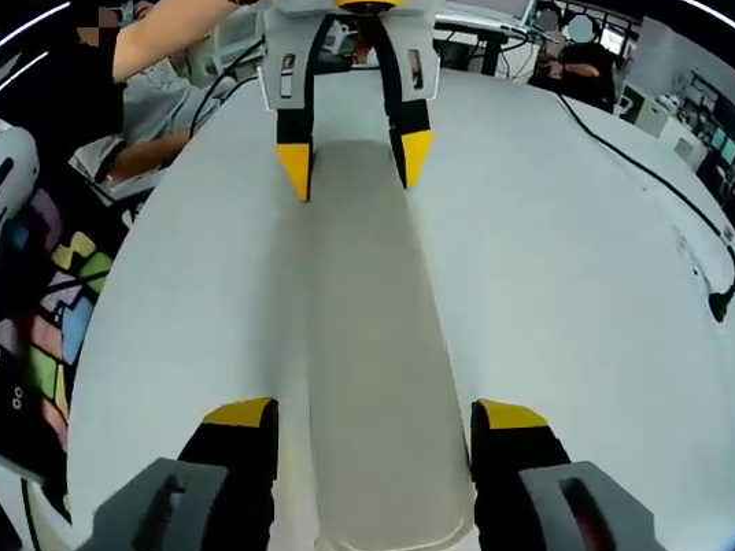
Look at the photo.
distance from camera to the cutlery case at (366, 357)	10.4 cm
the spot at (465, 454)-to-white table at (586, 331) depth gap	5.4 cm
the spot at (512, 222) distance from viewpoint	18.9 cm
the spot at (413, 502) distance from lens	7.3 cm
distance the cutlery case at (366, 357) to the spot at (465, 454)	5.2 cm
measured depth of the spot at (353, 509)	7.2 cm
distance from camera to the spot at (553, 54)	140.7 cm
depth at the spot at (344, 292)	12.1 cm
